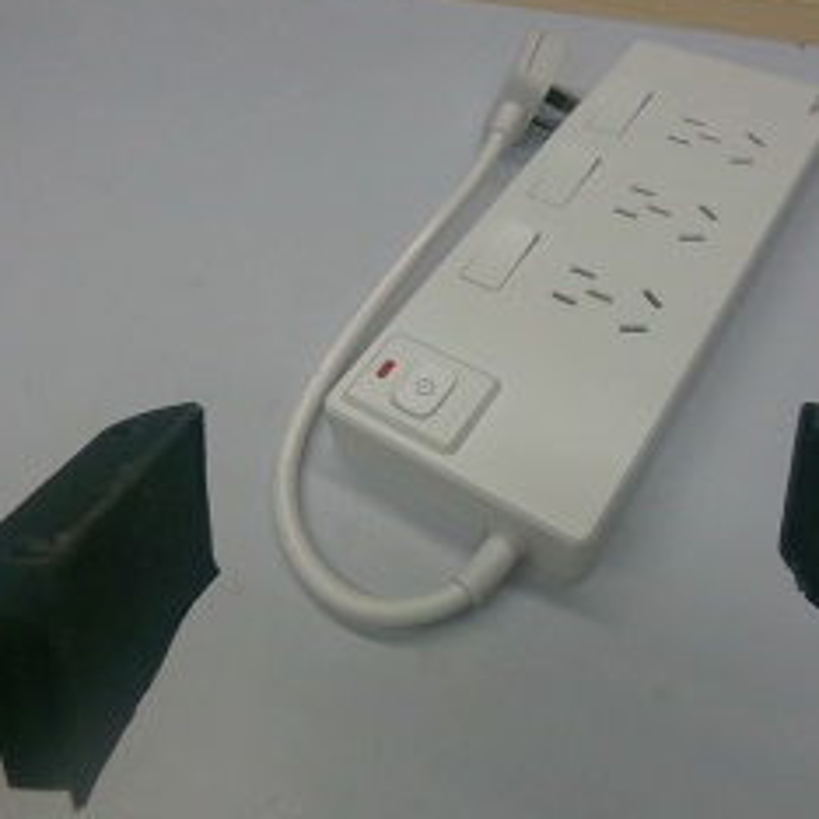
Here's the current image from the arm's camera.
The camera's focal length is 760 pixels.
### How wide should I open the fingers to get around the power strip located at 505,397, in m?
~0.085 metres.

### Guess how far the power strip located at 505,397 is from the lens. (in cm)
~21.7 centimetres.

